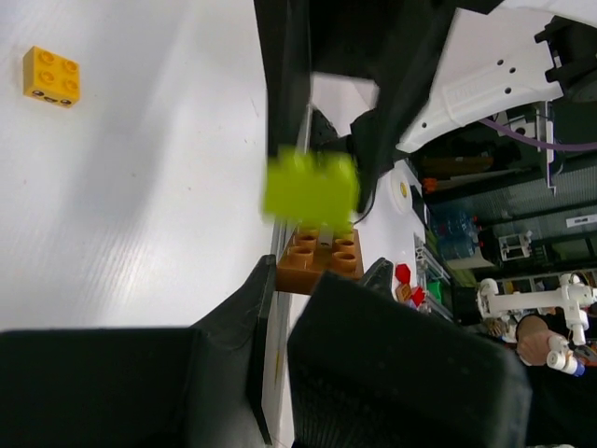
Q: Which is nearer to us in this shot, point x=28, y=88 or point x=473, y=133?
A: point x=28, y=88
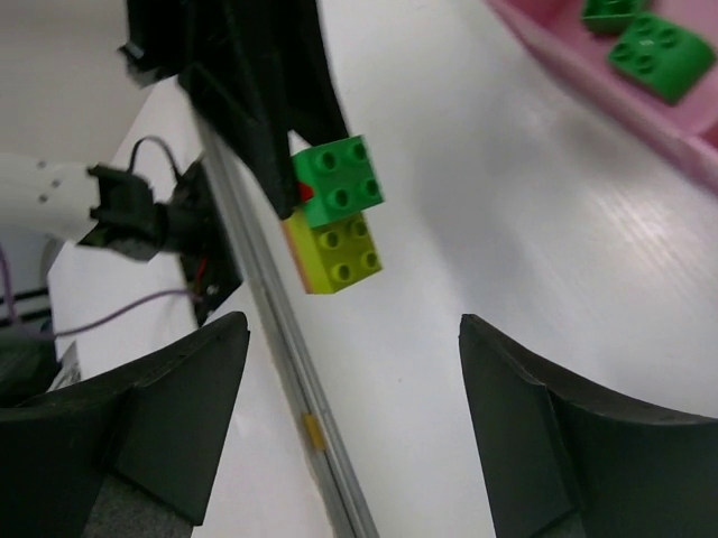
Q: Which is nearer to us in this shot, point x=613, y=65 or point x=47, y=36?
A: point x=613, y=65
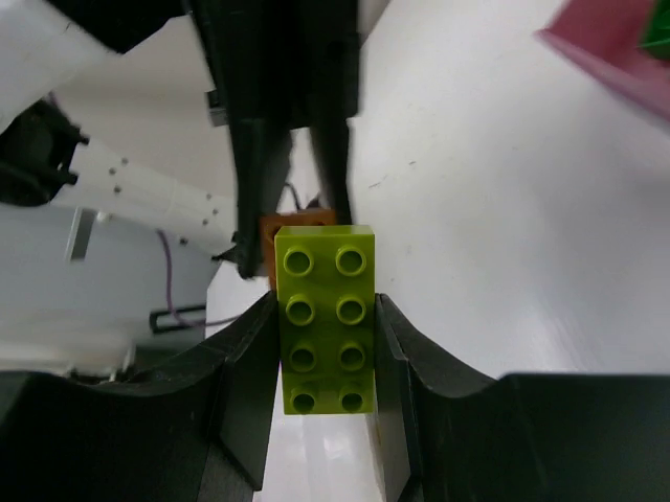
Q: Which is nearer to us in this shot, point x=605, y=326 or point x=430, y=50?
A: point x=605, y=326
